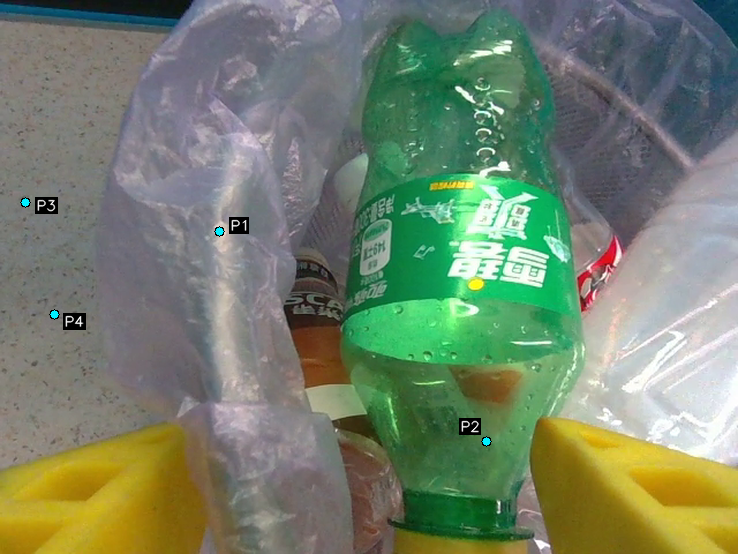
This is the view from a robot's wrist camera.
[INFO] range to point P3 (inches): 12.9
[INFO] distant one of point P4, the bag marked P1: point P4
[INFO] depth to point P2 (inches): 3.7
